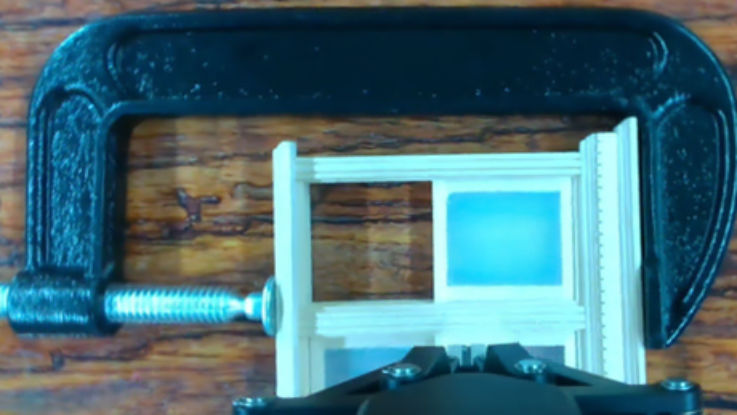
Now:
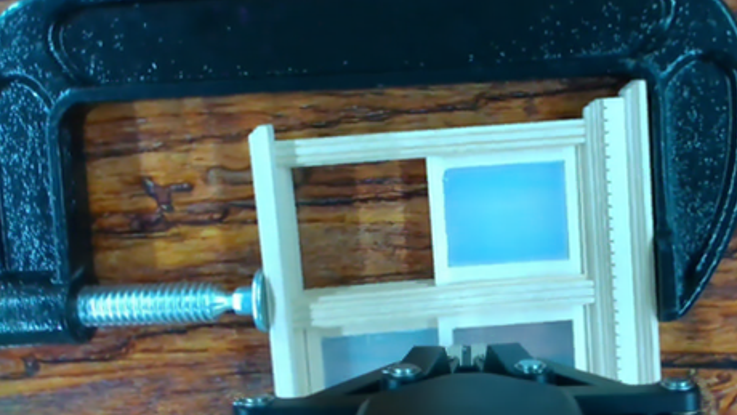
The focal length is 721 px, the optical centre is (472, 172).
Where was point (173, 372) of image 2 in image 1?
[185, 376]
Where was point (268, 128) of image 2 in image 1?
[291, 145]
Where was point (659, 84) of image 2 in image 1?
[650, 122]
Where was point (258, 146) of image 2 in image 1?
[281, 160]
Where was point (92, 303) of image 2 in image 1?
[117, 299]
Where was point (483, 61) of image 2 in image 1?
[489, 96]
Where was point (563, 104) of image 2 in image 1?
[562, 141]
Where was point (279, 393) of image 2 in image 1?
[280, 394]
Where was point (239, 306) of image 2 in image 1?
[251, 311]
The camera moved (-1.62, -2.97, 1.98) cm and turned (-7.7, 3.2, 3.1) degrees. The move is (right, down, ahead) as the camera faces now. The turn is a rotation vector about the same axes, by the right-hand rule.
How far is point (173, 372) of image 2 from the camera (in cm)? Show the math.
Match in image 1: (185, 376)
Lens distortion: small
Without the rotation = (185, 376) rotated by (7.7, -3.2, -3.1) degrees = (156, 294)
Disparity in y = 294 - 372 = -78 px
Pixels from centre = 294 - 172 = 122 px
Depth = (focal length * move down - pixels from centre * move ahead) / disparity = (721 * (-2.97) - 122 * 1.98) / (-78) = (-2141.37 - 241.56) / (-78) = -2382.93 / (-78) = 30.6 cm
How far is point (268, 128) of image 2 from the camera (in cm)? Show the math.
Match in image 1: (291, 145)
Lens distortion: small
Without the rotation = (291, 145) rotated by (7.7, -3.2, -3.1) degrees = (241, 57)
Disparity in y = 57 - 128 = -71 px
Pixels from centre = 57 - 172 = -115 px
Depth = (focal length * move down - pixels from centre * move ahead) / disparity = (721 * (-2.97) - (-115) * 1.98) / (-71) = (-2141.37 - (-227.7)) / (-71) = -1913.67 / (-71) = 27.0 cm
